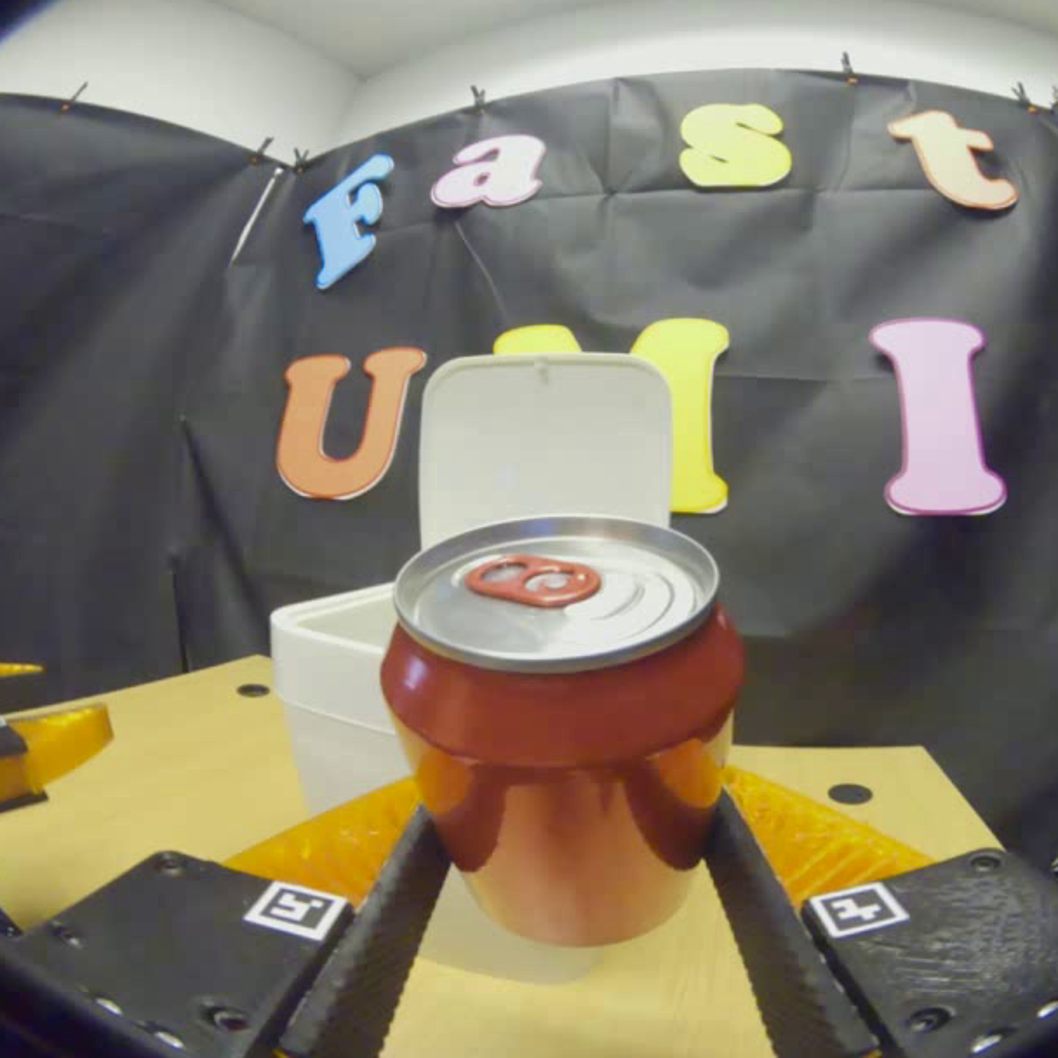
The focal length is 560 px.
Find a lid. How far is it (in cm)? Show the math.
Position in the image: (542, 594)
Opposite edges: (394, 605), (717, 583)
Size in the image = sqrt((717 - 394)^2 + (605 - 583)^2) = 324 px
True size ≈ 5.5 cm
Depth = focal length * true size / size in the image = 560 * 5.5 / 324 = 9.5 cm
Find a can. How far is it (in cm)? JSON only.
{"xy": [564, 663], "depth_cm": 7.6}
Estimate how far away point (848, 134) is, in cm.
66.5
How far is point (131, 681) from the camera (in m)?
0.855
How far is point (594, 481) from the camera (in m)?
0.405
